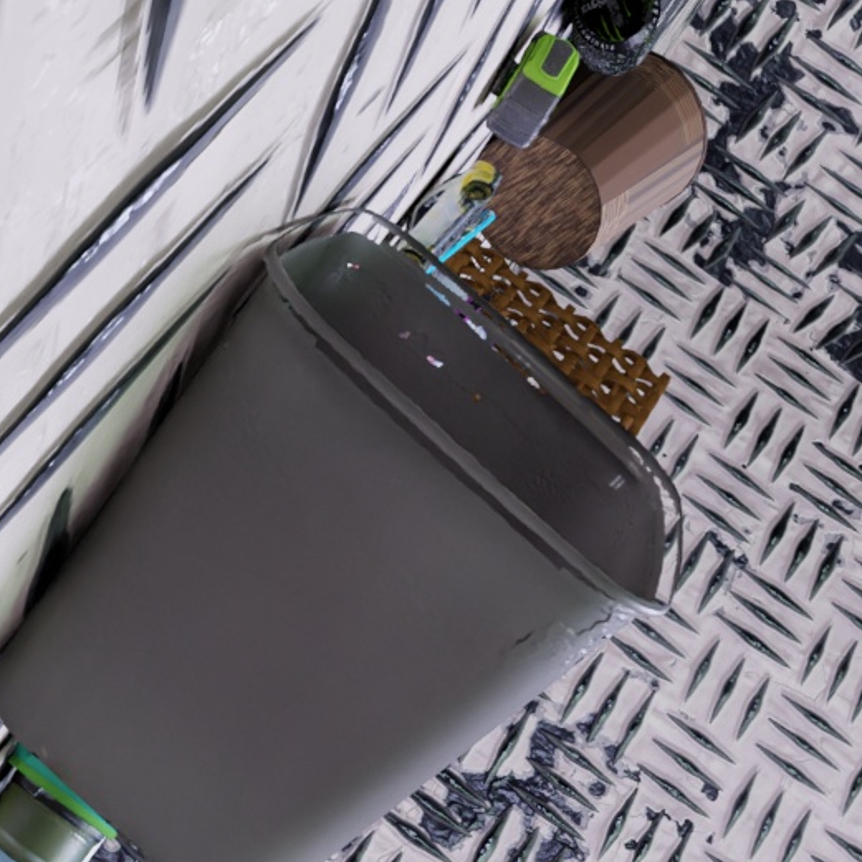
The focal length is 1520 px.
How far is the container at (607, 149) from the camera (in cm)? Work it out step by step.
Opposite edges: (486, 237), (697, 94)
Actual span ≈ 18.4 cm
Apparent span = √((697 − 486)² + (237 − 94)²) = 255 px
Depth = focal length × actual span / apparent span = 1520 × 18.4 / 255 = 109.7 cm
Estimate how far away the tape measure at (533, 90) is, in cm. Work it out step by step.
Opposite edges: (563, 38), (505, 142)
Actual span ≈ 6.6 cm
Apparent span = √((563 − 505)² + (142 − 38)²) = 119 px
Depth = focal length × actual span / apparent span = 1520 × 6.6 / 119 = 84.3 cm
